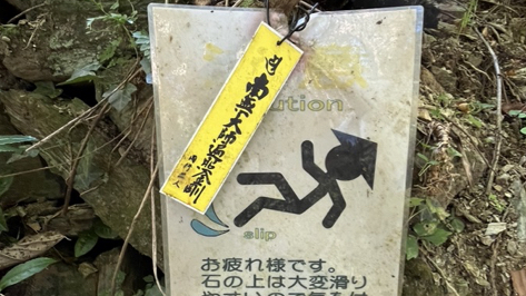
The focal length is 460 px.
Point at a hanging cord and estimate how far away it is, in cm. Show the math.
Pixel: (295, 20)
Edge pixels: (265, 3), (307, 25)
Size in pixels = √((307 − 265)² + (25 − 3)²) = 47 px
Actual size ≈ 3.6 cm
Distance from the camera = focal length × actual size ÷ size in pixels = 460 × 3.6 ÷ 47 = 35.2 cm
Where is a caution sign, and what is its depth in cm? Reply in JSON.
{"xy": [284, 179], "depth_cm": 38.7}
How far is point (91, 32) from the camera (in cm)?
46.4
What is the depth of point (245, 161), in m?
0.38
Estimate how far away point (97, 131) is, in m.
0.48
